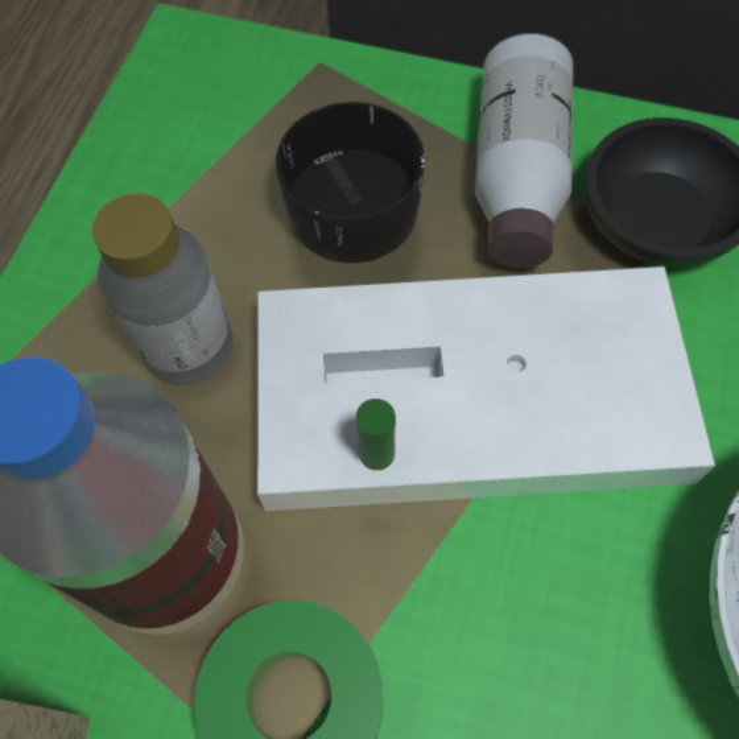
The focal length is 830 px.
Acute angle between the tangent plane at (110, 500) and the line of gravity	33°
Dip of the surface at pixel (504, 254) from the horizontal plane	90°
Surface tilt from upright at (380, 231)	3°
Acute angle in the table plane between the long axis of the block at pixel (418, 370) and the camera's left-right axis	3°
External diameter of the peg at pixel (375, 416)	0.015 m
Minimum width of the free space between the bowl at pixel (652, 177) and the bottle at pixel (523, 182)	0.007 m
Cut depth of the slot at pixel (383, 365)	0.020 m
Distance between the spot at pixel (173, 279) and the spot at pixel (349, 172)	0.142 m
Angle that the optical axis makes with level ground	64°
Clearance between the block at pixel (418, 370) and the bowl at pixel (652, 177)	0.005 m
